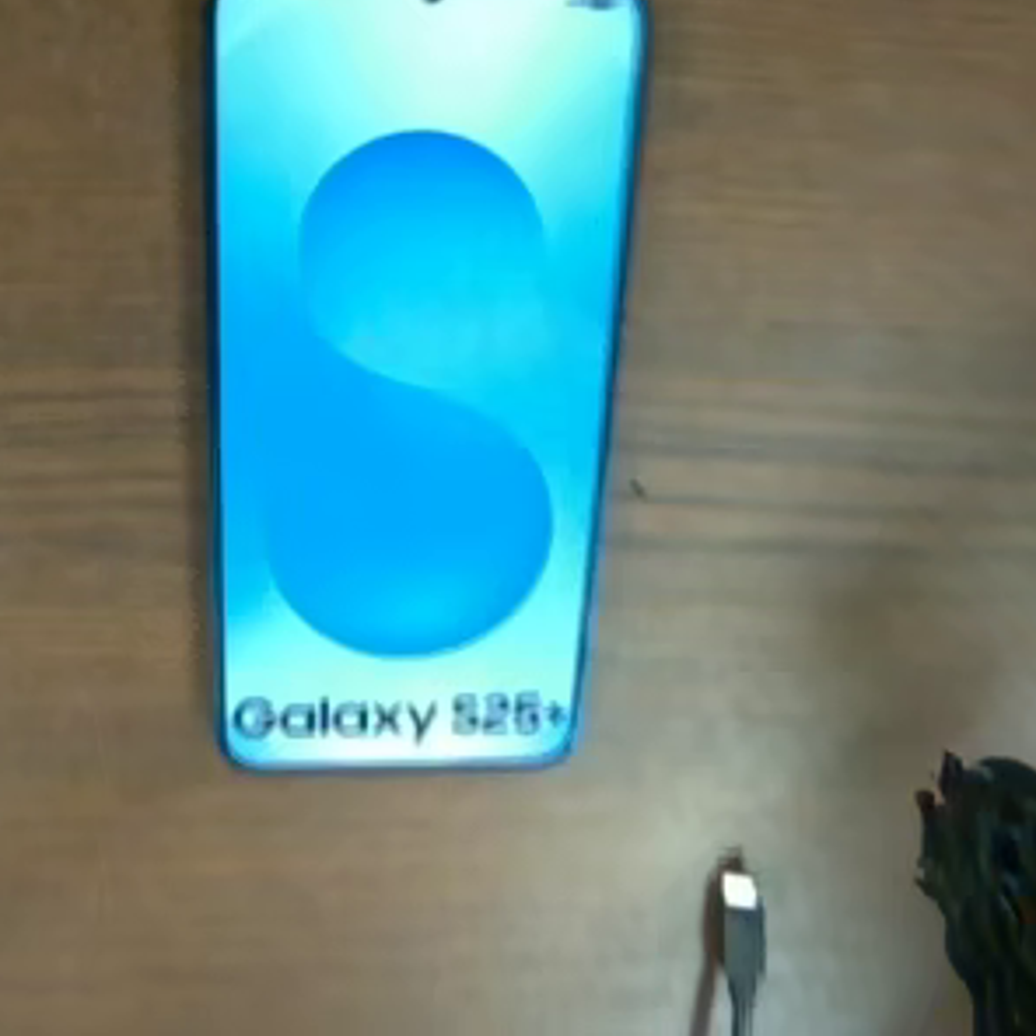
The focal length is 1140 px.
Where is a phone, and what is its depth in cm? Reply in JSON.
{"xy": [425, 89], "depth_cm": 19.4}
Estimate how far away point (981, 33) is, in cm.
21.1
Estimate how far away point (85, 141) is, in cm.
19.9
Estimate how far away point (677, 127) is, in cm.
21.0
